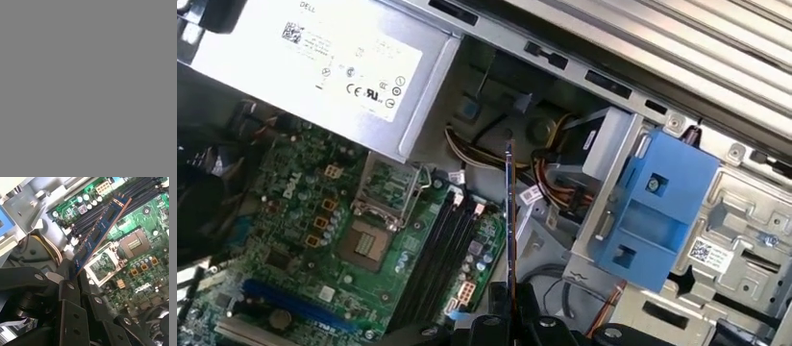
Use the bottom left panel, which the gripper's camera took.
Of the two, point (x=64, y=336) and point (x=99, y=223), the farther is point (x=99, y=223).
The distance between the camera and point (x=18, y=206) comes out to 21.8 cm.
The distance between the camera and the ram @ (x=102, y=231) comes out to 14.5 cm.
